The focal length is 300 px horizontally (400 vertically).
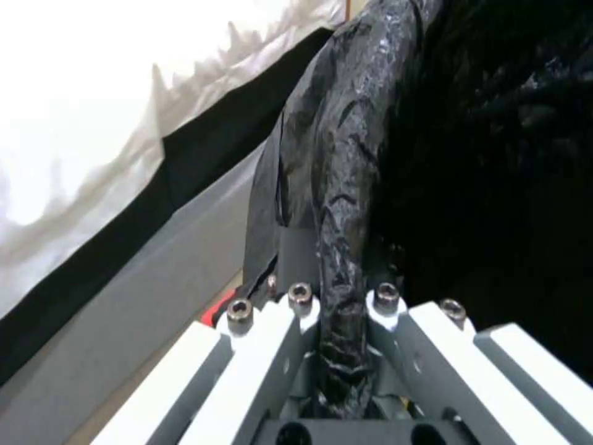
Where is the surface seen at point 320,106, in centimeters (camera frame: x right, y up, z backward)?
(1.1, 3.8, -13.4)

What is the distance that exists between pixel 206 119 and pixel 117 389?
408 mm

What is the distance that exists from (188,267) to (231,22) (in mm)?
350

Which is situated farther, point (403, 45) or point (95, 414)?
point (95, 414)

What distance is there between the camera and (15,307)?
1.159 ft

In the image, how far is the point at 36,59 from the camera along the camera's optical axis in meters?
0.29

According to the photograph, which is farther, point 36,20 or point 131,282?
point 131,282

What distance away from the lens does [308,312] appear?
98 mm

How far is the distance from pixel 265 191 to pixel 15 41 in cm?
29.8

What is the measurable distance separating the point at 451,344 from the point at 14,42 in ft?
1.30

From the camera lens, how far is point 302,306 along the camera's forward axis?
0.318 feet

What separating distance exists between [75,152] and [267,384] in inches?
14.23

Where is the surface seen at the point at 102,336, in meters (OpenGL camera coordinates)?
(-0.317, -0.141, -0.492)

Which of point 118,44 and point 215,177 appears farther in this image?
point 215,177

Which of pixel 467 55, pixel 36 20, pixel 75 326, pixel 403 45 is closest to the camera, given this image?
pixel 403 45

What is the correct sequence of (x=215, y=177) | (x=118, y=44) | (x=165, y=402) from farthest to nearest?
(x=215, y=177) → (x=118, y=44) → (x=165, y=402)

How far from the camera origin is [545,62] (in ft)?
0.49

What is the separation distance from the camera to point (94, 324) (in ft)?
1.56

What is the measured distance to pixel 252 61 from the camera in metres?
0.61

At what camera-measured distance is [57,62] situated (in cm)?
30.6

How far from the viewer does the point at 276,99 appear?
2.425 ft

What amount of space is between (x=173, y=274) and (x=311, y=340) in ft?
1.74

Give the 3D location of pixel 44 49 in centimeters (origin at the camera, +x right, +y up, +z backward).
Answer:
(-25.1, 12.9, -29.8)
